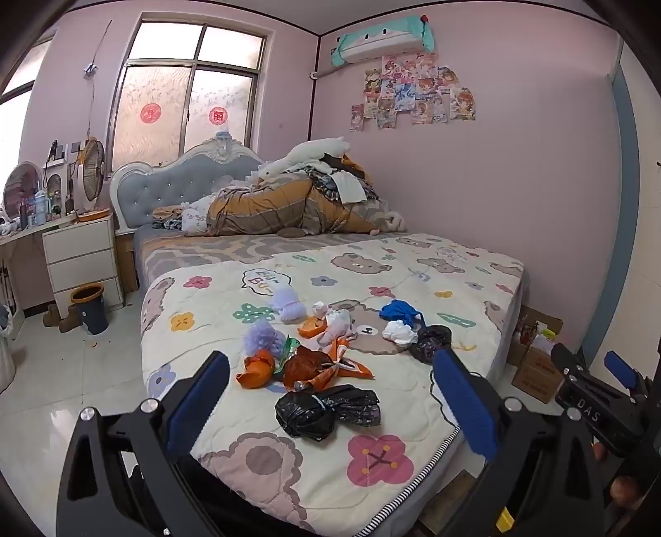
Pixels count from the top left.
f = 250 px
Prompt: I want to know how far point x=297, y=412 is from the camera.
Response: Looks like 25.8 cm.

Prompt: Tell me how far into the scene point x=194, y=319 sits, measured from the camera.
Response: Estimated at 48.9 cm.

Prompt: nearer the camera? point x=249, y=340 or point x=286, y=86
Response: The nearer one is point x=249, y=340.

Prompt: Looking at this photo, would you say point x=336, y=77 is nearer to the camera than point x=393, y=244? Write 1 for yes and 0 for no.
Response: 0

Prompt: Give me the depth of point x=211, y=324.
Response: I'd say 48.1 cm.

